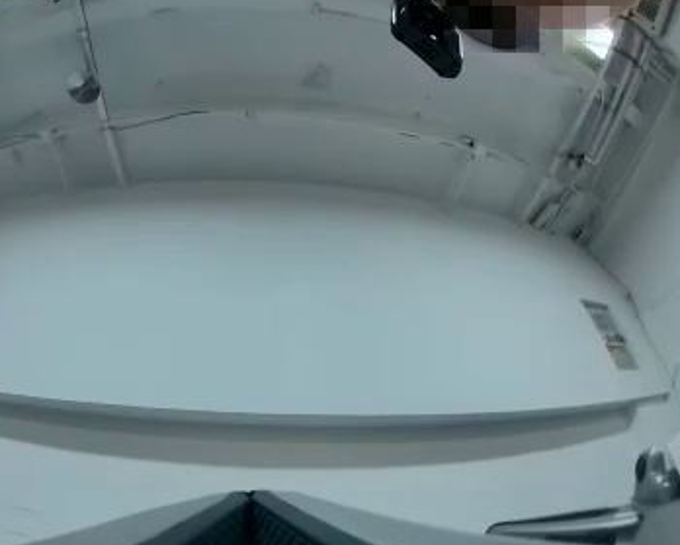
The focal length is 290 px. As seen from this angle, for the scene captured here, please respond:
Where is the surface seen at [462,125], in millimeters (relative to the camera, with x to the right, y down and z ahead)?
(886, -1028, 2116)

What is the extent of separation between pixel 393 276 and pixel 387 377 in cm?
56.9

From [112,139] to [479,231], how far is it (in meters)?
2.43

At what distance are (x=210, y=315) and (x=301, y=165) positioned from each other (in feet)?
4.09

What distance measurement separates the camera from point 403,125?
6.247ft

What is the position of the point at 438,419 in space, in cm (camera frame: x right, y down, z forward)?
(40.4, 53.3, 107.5)

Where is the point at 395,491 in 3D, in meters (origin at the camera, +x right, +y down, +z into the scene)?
(0.254, 0.765, 0.925)

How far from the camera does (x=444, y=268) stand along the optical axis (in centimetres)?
167.6

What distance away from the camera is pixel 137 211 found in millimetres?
1457

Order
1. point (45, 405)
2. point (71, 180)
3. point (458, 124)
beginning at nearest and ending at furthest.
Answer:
1. point (45, 405)
2. point (71, 180)
3. point (458, 124)

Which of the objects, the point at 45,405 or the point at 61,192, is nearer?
the point at 45,405

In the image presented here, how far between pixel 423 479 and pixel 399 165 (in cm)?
179.4

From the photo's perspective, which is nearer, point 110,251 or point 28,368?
point 28,368

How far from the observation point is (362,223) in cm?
179.4

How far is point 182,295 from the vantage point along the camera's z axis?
1.10 m

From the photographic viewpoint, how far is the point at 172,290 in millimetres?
1109

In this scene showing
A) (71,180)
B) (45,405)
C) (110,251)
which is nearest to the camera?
(45,405)

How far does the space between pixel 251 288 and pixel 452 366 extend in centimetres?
89.8

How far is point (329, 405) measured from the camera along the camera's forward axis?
934 millimetres

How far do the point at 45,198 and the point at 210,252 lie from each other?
4.804 feet

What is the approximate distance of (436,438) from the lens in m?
1.13

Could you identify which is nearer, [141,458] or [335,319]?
[141,458]

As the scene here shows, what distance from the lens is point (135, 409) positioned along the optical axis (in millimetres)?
737
